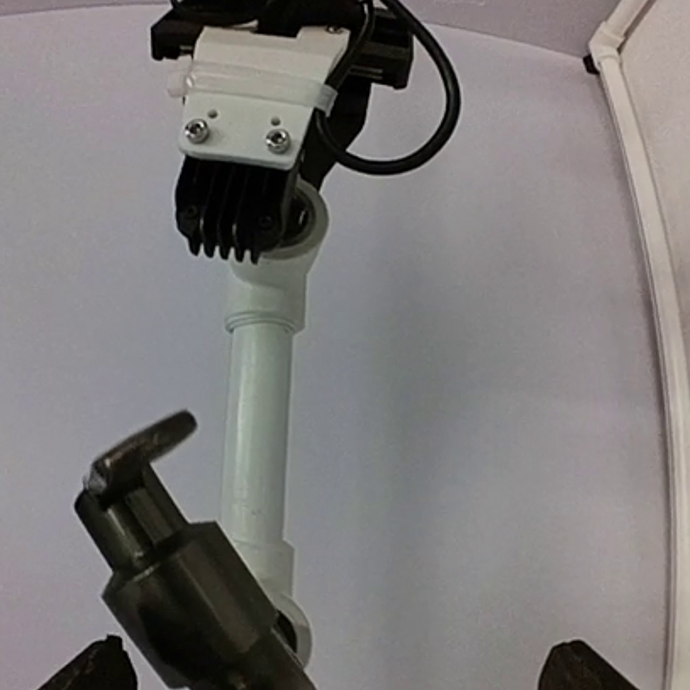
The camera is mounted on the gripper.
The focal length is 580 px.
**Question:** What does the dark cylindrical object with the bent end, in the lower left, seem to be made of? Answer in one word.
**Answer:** Metal

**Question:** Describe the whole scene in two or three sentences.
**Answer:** A white jointed robot arm with a black finned part and a looping black cable stands against a plain, pale wall. In the lower left is a dark, cylindrical object with a flat, bent piece at its end. Dark tips poke in at the bottom corners, and a pale strip runs down the right side.

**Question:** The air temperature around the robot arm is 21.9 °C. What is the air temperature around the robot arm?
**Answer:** The air temperature around the robot arm is 21.9 °C.

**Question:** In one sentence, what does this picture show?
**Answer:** It shows a white and black robot arm in front of a pale wall, with a dark cylindrical object in the lower left.

**Question:** Tell me which way, left or right, the TCP should go for the point at (197, 606).
**Answer:** Left

